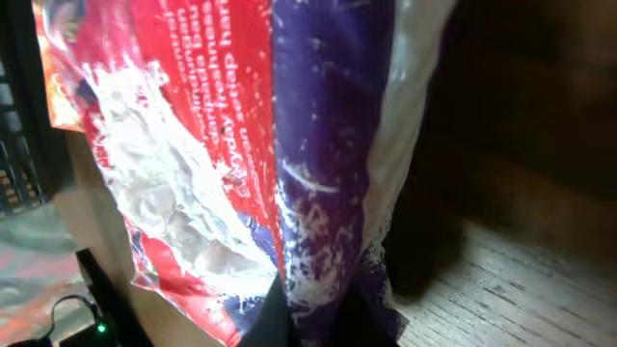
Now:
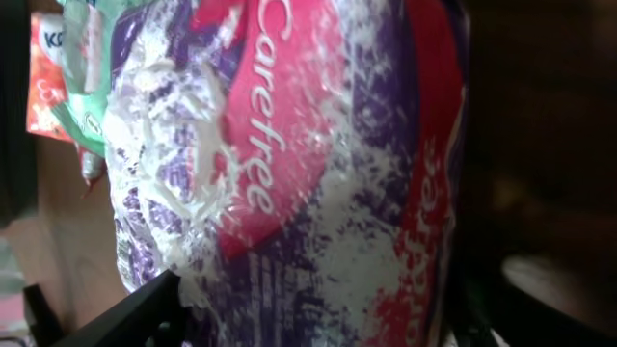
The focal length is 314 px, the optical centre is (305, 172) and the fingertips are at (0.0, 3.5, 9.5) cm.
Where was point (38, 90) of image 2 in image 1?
[54, 84]
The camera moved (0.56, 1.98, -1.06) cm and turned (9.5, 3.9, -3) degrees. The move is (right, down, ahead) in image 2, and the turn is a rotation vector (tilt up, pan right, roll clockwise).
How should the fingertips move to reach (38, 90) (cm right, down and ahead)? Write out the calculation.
Same point in image 1: (54, 84)
Lens distortion: small
Without the rotation = (54, 84) rotated by (-9.5, -3.9, 3) degrees = (31, 121)
Shift in y = 121 - 90 = 31 px
Pixels from centre = 121 - 172 = -51 px
Depth = (focal length * move down - pixels from centre * move ahead) / shift = (314 * 1.98 - (-51) * (-1.06)) / 31 = (621.72 - 54.06) / 31 = 567.66 / 31 = 18.3 cm
Right of the camera ≈ -15.8 cm
Down from the camera ≈ -4.9 cm
Offset = (right, down, depth) - fingertips = (-15.8, -4.9, 18.3) - (0.0, 3.5, 9.5) = (-15.8, -8.4, 8.8) cm
Between the fingers? no
